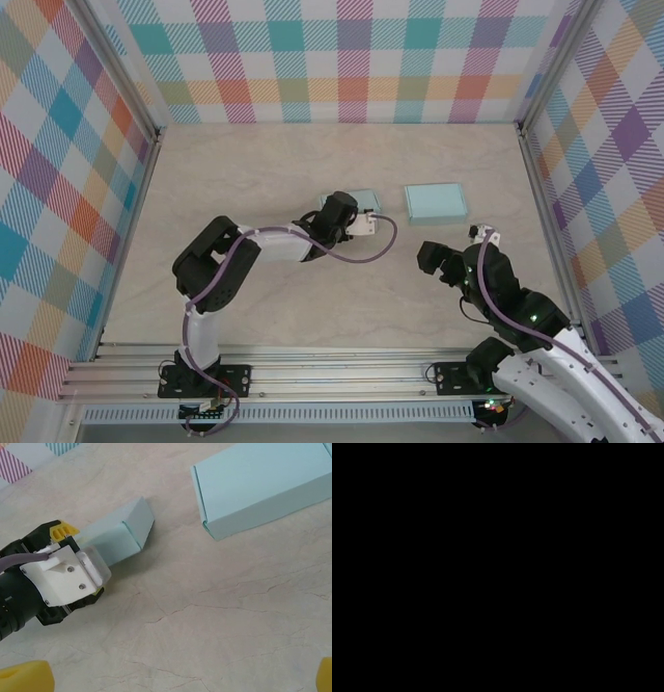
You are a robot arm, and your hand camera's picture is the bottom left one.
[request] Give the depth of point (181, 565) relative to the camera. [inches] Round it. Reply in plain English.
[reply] Approximately 14 inches.
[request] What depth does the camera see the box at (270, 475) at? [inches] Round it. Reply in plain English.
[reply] It's about 11 inches away.
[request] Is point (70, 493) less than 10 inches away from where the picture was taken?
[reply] no
